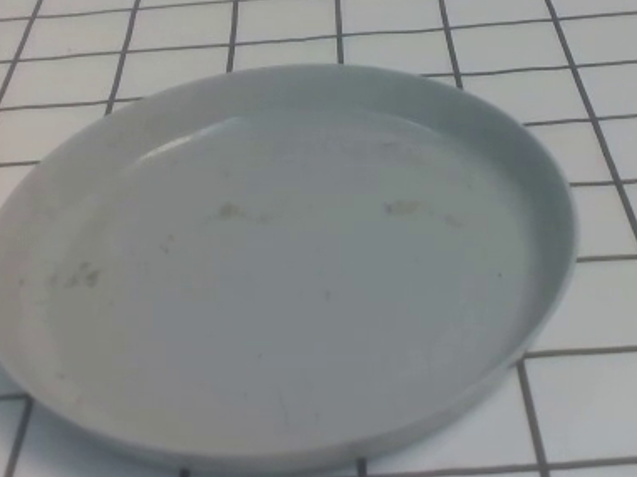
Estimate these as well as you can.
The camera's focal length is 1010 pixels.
If I'm looking through this camera, how far away is the grey plate seen at (x=279, y=261)? (Unit: cm)
33.7
Is the spot at (x=101, y=134) farther from the camera than the spot at (x=488, y=261), or is it the other way around?
spot at (x=101, y=134)
Say the depth of the spot at (x=217, y=454). (Unit: cm)
25.9
Pick the nearer of the spot at (x=441, y=178) and the spot at (x=383, y=380).
spot at (x=383, y=380)
how far away is the spot at (x=217, y=454) from the grey plate seen at (x=279, y=261)
(Unit: cm)
9.2
How far does the spot at (x=488, y=261) sit from the spot at (x=44, y=424)? (Unit: cm)
14.3
i need the depth for the spot at (x=429, y=303)
(Unit: cm)
31.5
The spot at (x=44, y=424) is how far from the camera? (Unit: cm)
29.4
